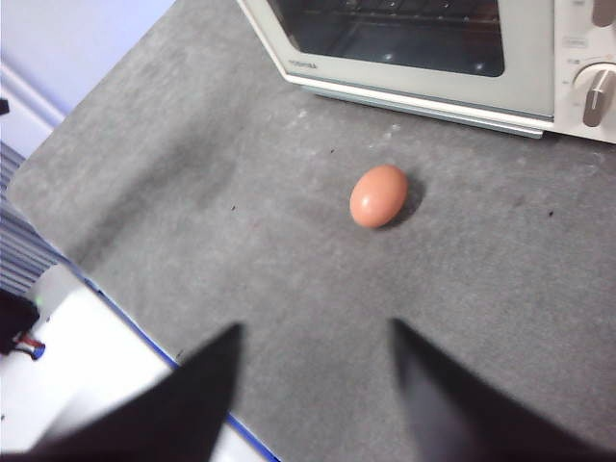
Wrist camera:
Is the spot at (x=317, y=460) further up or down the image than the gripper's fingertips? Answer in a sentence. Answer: The spot at (x=317, y=460) is further down in the image.
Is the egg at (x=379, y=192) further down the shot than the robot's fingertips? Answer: No.
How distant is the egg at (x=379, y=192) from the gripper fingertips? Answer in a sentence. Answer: From the end effector fingertips to the egg at (x=379, y=192) it is 24 cm.
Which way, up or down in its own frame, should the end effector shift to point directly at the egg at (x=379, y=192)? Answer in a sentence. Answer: In the tool frame, pointing straight at the egg at (x=379, y=192) requires the gripper to move down.
